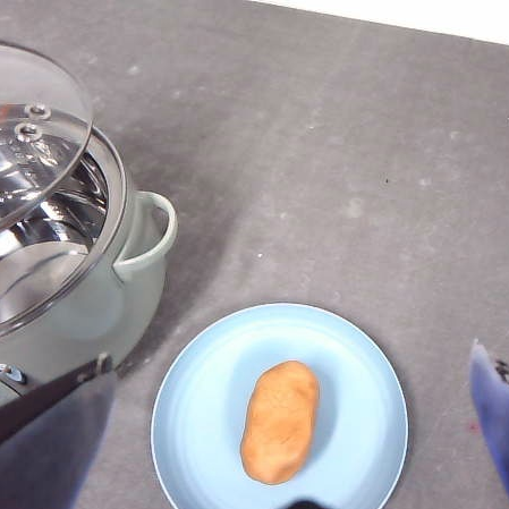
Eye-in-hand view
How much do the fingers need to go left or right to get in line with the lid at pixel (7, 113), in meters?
left 0.24 m
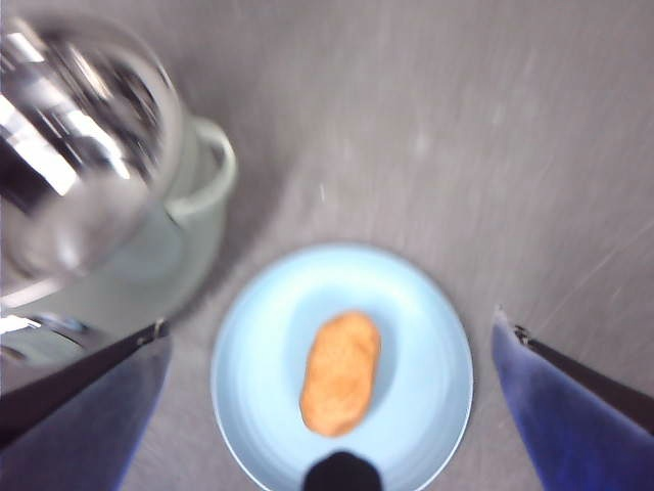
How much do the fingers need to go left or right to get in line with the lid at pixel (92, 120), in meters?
left 0.21 m
